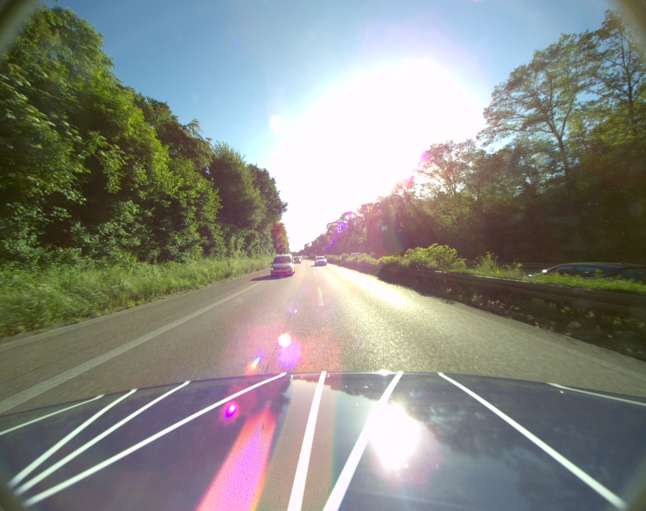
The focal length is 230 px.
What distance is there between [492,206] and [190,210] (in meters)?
32.4

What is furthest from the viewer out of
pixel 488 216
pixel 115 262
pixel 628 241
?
pixel 488 216

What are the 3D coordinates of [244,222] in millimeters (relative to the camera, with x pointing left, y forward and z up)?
(13623, 38565, 5999)

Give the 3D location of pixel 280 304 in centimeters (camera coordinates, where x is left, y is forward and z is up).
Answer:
(157, 805, -164)

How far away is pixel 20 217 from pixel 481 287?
15.4 meters

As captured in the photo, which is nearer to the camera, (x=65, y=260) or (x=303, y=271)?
(x=65, y=260)

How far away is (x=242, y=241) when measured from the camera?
32.9m

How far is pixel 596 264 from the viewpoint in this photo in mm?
17561

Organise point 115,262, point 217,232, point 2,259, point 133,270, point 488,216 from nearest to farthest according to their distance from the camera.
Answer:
point 2,259
point 115,262
point 133,270
point 217,232
point 488,216

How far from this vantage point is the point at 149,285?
9.48 meters

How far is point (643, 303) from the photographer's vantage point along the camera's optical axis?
11.0 feet

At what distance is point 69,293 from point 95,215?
6.09 metres

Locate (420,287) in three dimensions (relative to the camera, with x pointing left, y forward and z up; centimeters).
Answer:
(-431, 1019, -133)

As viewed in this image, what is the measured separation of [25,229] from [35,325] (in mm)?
5778

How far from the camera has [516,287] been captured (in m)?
5.46

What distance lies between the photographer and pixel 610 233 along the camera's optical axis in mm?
16974

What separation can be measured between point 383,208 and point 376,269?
4543 centimetres

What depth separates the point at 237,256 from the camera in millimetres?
30687

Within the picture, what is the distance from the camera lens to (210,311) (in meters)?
7.38

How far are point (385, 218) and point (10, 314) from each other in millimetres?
64420

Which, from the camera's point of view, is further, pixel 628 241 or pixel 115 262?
pixel 628 241

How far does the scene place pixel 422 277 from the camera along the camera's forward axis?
33.1 feet

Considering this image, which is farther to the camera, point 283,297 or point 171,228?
point 171,228
